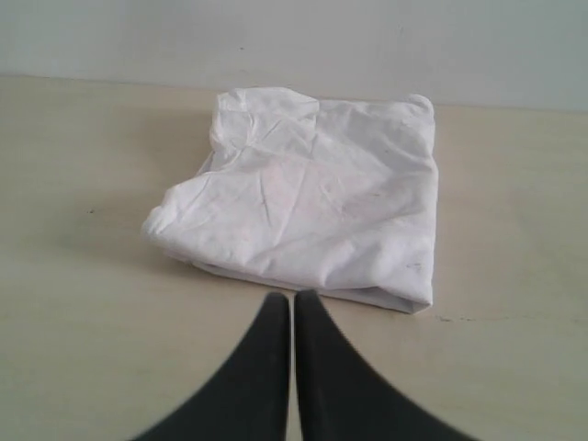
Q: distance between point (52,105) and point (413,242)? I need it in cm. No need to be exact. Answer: 56 cm
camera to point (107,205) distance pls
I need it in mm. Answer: 461 mm
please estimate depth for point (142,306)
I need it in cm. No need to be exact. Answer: 35 cm
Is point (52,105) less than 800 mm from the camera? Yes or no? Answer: yes
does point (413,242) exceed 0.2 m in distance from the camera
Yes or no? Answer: yes
